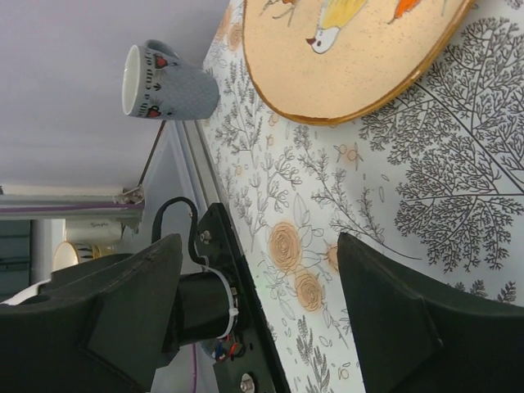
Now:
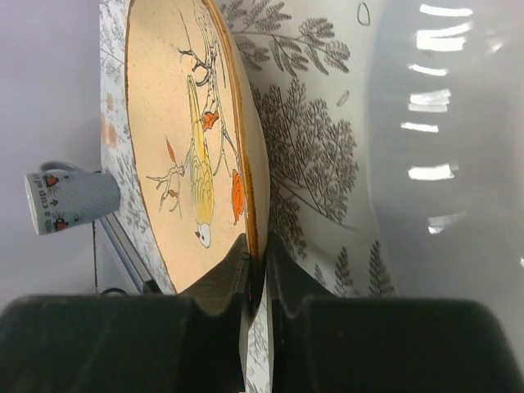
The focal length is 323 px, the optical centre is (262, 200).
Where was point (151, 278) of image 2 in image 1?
[220, 202]
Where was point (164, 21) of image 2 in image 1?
out of view
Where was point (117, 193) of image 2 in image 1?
[215, 101]
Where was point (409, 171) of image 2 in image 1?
out of view
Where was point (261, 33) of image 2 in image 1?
out of view
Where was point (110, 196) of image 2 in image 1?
[208, 102]
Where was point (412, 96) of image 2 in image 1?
out of view
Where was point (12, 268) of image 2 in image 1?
[75, 135]
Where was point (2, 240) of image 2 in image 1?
[76, 104]
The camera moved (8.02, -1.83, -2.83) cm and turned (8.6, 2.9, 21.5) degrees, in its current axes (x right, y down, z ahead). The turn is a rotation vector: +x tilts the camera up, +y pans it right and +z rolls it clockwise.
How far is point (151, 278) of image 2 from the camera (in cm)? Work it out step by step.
In image 1: (220, 202)
Lens distortion: small
Without the rotation = (220, 202) rotated by (-8.6, -2.9, -21.5) degrees = (216, 269)
Disparity in x = 216 - 151 = 65 px
Pixels from centre = 216 - 262 = -46 px
Depth = (focal length * move right - pixels from centre * move ahead) / disparity = (323 * 8.02 - (-46) * (-2.83)) / 65 = (2590.46 - 130.18) / 65 = 2460.28 / 65 = 37.9 cm
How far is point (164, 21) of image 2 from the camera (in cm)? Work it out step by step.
In image 1: out of view, so can't triangulate
Estimated depth ≈ 17.1 cm
